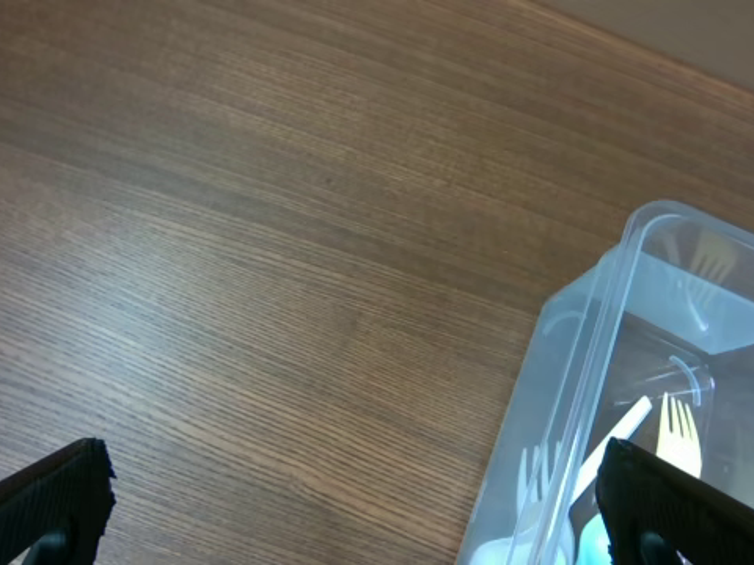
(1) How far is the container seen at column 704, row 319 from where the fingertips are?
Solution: 25.8 centimeters
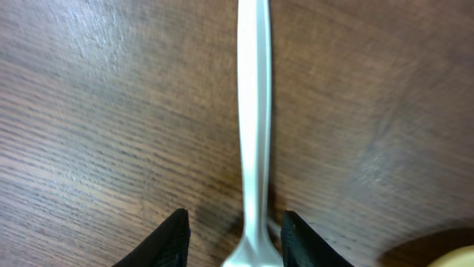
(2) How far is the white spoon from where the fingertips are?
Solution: 1.9 centimeters
